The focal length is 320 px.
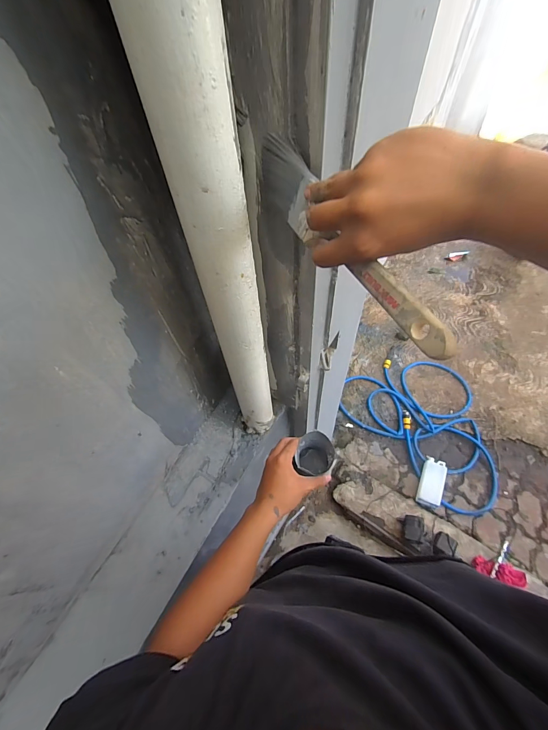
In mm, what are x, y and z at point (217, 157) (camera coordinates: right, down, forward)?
(-50, -183, 281)

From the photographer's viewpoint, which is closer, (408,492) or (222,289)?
(222,289)

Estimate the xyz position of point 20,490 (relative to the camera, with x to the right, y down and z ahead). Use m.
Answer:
(-0.324, 0.160, 0.407)

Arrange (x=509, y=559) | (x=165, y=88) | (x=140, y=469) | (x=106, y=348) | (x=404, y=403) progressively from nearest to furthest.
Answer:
(x=165, y=88) → (x=106, y=348) → (x=140, y=469) → (x=509, y=559) → (x=404, y=403)

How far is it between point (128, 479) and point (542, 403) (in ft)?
6.766

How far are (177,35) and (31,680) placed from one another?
93.9cm

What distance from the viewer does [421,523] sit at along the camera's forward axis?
4.477 feet

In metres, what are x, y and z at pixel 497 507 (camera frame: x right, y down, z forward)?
(1.014, 0.648, 1.449)

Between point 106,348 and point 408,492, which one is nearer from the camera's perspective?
point 106,348

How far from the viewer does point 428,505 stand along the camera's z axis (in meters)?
1.440

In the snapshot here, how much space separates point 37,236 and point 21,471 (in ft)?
0.936

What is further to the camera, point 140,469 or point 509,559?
point 509,559

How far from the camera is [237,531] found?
1.603 feet

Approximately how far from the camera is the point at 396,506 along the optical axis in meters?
1.441

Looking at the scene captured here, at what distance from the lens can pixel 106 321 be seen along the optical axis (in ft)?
1.384

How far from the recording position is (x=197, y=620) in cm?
40.3

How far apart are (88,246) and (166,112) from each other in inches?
7.04

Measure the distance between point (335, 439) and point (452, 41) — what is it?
193.5 centimetres

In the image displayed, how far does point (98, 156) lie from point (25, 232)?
0.110 meters

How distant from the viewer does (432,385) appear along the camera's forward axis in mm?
1806

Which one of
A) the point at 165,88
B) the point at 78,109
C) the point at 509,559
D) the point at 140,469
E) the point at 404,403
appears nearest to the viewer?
the point at 165,88

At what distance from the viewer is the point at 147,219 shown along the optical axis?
416mm

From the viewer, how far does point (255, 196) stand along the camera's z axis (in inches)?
15.21
